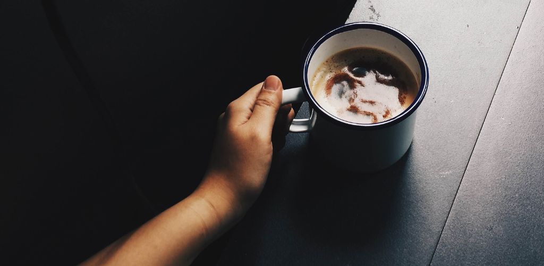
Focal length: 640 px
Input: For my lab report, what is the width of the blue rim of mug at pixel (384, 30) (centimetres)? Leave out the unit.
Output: 8.3
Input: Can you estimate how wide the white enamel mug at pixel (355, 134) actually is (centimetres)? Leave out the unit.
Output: 9.4
